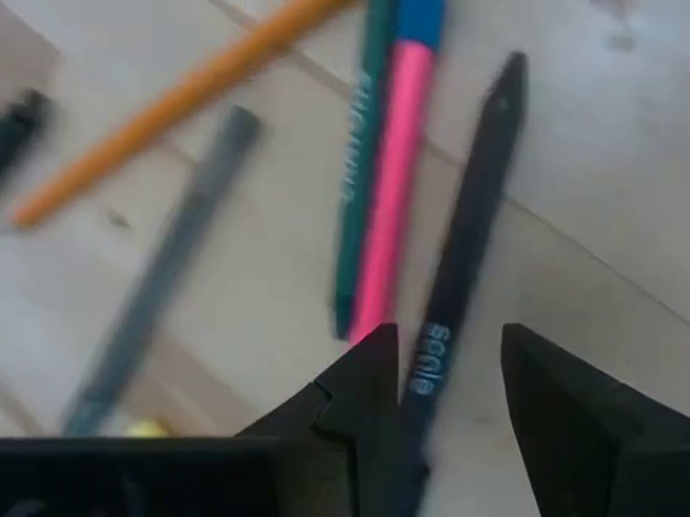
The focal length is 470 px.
After going 10 centimetres forward, am I still short of the black pen located at (x=17, y=127)?
No
Please say distance from gripper finger tip until the pink pen located at (x=410, y=48). (Unit: centimeters)
About 6.9 centimetres from the pink pen located at (x=410, y=48).
Still short of the grey pen located at (x=222, y=165) after the jaws advance 10 centimetres straight ahead?
No
How far do the fingertips need to slide left or right to match up with the grey pen located at (x=222, y=165)? (Unit: centimeters)
That's 6.5 centimetres to the left.
I need to point straight at the black pen located at (x=17, y=127). How much left/right, how much up/down? (Unit: centimeters)
14.3 centimetres to the left and 4.4 centimetres up, roughly.
How much should the hand move up or down, in its own frame, to line up with the grey pen located at (x=222, y=165)? (Unit: centimeters)
Just 3.4 centimetres up.
